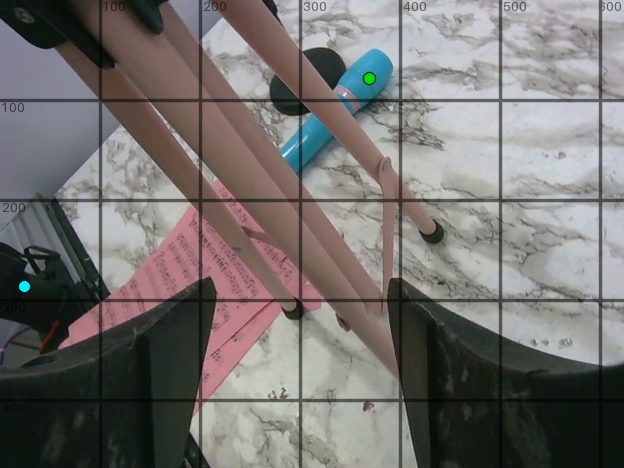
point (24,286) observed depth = 0.469 m
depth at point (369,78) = 0.433 m
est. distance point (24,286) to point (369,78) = 0.487 m
